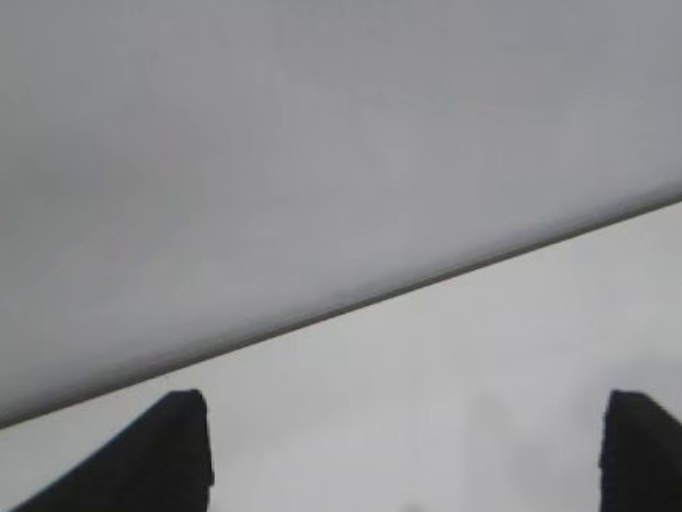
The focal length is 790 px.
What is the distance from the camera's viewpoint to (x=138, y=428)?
10.5cm

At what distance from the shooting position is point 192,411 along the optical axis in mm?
114

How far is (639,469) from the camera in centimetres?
10.4

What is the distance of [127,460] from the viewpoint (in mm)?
99
